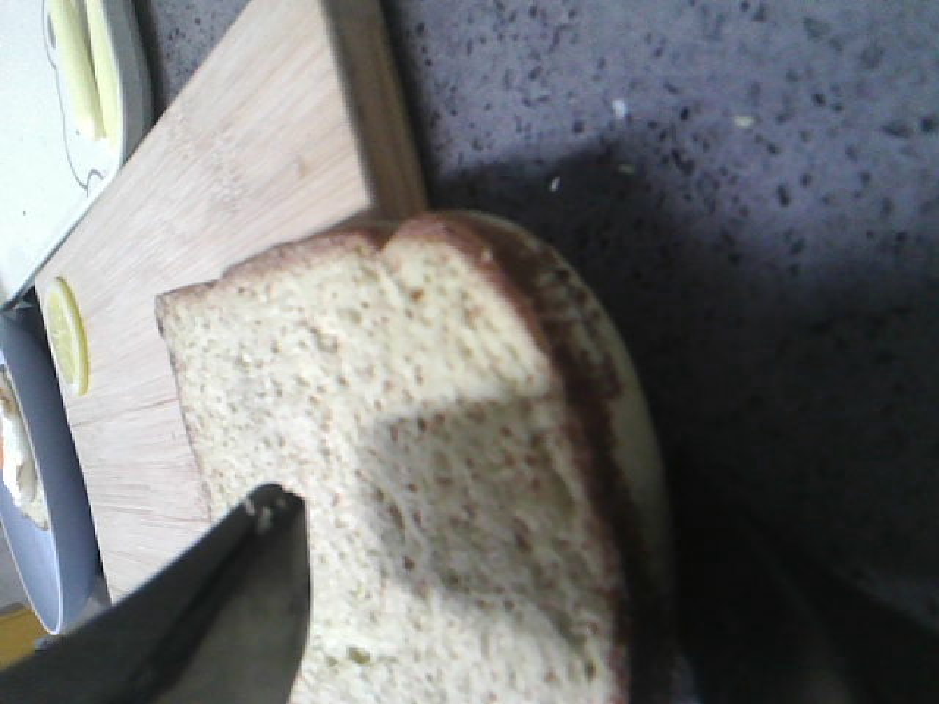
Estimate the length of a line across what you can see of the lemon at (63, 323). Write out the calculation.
Physical size ≈ 5.5 cm
Endpoints: (53, 281), (80, 393)
Size in pixels = √((80 - 53)² + (393 - 281)²) = 115 px
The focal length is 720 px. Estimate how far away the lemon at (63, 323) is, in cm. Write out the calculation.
Distance from the camera = focal length · physical size / size in pixels = 720 · 5.5 / 115 = 34.4 cm
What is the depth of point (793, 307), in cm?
10.7
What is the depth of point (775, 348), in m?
0.110
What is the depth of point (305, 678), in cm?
17.3
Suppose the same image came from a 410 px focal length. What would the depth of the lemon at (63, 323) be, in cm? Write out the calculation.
Distance from the camera = focal length · physical size / size in pixels = 410 · 5.5 / 115 = 19.6 cm
